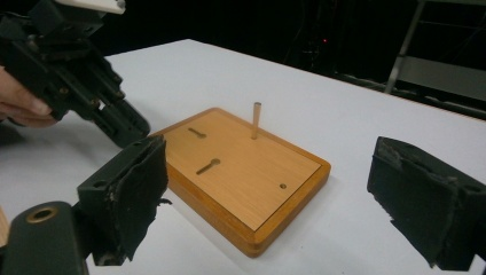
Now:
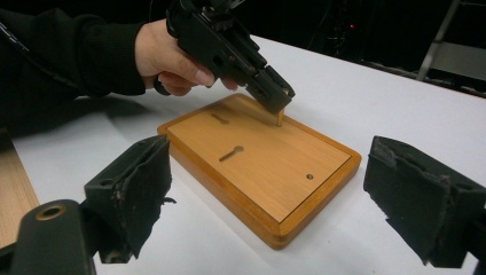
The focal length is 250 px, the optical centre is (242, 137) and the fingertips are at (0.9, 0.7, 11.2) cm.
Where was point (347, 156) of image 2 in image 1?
[318, 165]
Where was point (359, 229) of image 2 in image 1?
[330, 235]
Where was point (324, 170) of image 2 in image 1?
[297, 179]
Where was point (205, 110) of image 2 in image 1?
[183, 125]
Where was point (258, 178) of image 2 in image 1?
[234, 189]
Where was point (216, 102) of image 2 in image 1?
[193, 116]
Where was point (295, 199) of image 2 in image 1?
[269, 207]
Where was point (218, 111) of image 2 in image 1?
[195, 125]
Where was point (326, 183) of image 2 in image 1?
[298, 192]
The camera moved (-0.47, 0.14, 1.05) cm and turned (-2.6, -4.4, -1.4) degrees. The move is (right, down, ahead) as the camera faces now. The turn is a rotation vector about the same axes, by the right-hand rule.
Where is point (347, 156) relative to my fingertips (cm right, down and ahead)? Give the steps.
In image 1: (318, 165)
Lens distortion: small
Without the rotation = (318, 165) rotated by (2.6, 4.4, 1.4) degrees = (339, 156)
Shift in x = 339 − 347 = -8 px, too small to triangulate
Estimated depth ≈ 22.6 cm
Right of the camera = (x − centre x) × depth ÷ focal length = (347 − 242) × 22.6 ÷ 250 = 9.5 cm
Down from the camera = (y − centre y) × depth ÷ focal length = (156 − 137) × 22.6 ÷ 250 = 1.7 cm
Offset = (right, down, depth) − fingertips = (9.5, 1.7, 22.6) − (0.9, 0.7, 11.2) = (8.6, 1.0, 11.4) cm
Between the fingers? no
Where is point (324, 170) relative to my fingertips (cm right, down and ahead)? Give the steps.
In image 1: (297, 179)
Lens distortion: small
Without the rotation = (297, 179) rotated by (2.6, 4.4, 1.4) degrees = (316, 170)
Shift in x = 316 − 324 = -8 px, too small to triangulate
Estimated depth ≈ 21.2 cm
Right of the camera = (x − centre x) × depth ÷ focal length = (324 − 242) × 21.2 ÷ 250 = 7.0 cm
Down from the camera = (y − centre y) × depth ÷ focal length = (170 − 137) × 21.2 ÷ 250 = 2.8 cm
Offset = (right, down, depth) − fingertips = (7.0, 2.8, 21.2) − (0.9, 0.7, 11.2) = (6.1, 2.1, 10.0) cm
Between the fingers? no
